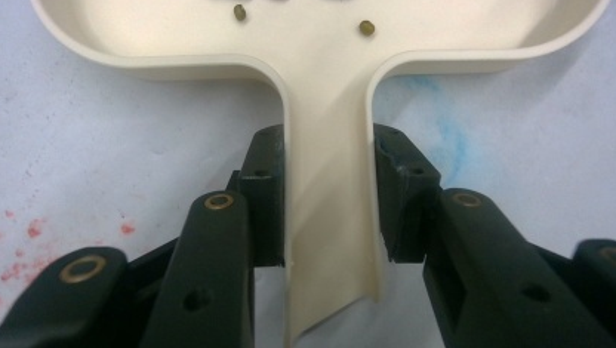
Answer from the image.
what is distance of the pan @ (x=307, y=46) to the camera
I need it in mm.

About 101mm.

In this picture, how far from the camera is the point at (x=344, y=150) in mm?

I'd say 96mm.

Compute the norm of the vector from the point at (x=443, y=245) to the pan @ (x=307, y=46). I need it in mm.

I'd say 71mm.

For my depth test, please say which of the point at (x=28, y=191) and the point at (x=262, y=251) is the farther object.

It's the point at (x=28, y=191).

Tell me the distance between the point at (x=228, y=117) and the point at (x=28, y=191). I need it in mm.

My estimate is 74mm.

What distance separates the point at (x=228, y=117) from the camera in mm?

Somewhere near 110mm.

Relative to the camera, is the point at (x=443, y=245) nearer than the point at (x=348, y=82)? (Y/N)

Y

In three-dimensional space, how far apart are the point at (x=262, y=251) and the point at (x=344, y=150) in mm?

~40mm

